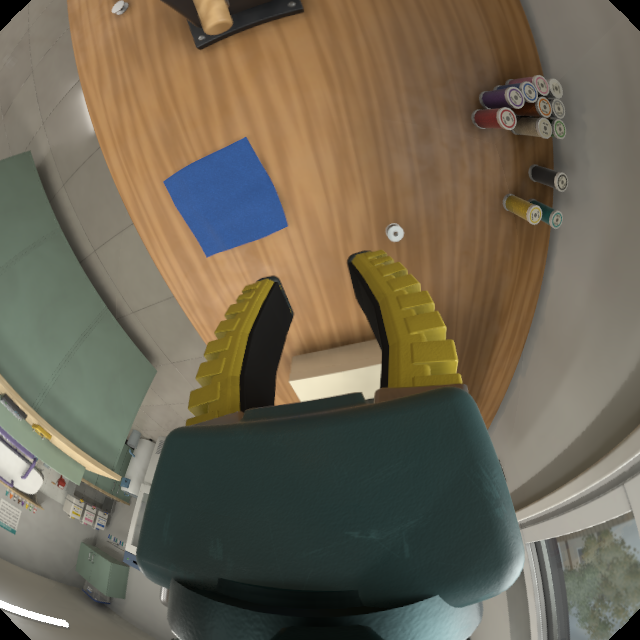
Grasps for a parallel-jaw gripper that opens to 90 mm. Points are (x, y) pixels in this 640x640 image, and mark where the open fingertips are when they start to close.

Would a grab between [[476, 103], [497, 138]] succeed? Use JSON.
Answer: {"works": true}

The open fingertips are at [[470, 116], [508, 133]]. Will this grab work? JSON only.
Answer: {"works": true}

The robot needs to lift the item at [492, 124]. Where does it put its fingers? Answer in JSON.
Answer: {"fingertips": [[471, 98], [507, 140]]}

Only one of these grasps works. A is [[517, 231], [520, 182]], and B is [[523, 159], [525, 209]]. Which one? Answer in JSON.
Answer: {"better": "A", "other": "finger_hits_object"}

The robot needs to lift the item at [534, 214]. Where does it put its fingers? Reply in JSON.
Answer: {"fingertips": [[514, 223], [525, 191]]}

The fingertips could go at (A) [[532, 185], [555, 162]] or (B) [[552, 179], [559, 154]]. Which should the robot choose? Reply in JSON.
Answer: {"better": "A", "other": "finger_hits_object"}

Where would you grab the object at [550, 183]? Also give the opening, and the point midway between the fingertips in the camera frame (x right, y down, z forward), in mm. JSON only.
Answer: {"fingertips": [[543, 192], [548, 159]], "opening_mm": 46, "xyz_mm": [290, -184, 206]}

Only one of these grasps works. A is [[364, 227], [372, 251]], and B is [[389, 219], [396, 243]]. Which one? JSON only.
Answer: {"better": "B", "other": "misses"}

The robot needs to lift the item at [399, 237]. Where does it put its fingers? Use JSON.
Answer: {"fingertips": [[380, 241], [406, 221]]}

